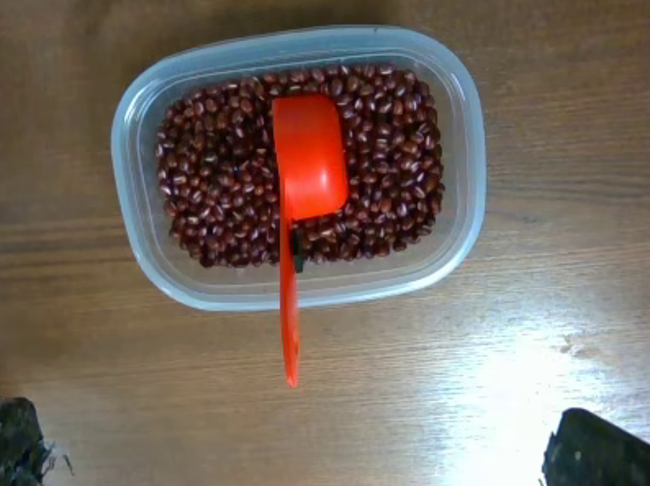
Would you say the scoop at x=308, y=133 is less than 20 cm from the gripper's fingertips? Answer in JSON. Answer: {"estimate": true}
